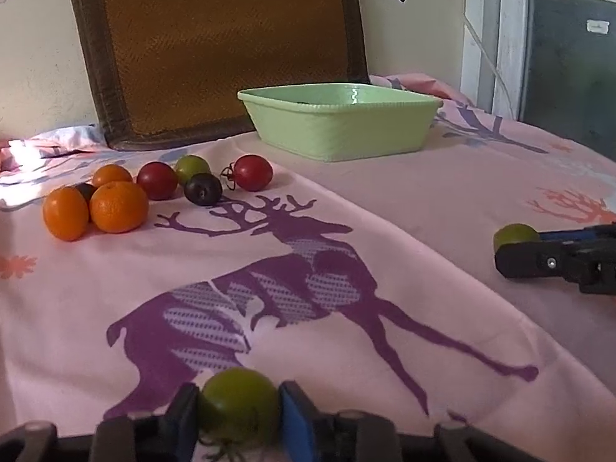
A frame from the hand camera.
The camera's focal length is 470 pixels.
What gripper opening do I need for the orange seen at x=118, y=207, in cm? 3.7 centimetres
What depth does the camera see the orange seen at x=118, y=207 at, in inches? 10.7 inches
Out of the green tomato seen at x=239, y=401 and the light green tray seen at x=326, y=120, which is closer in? the green tomato
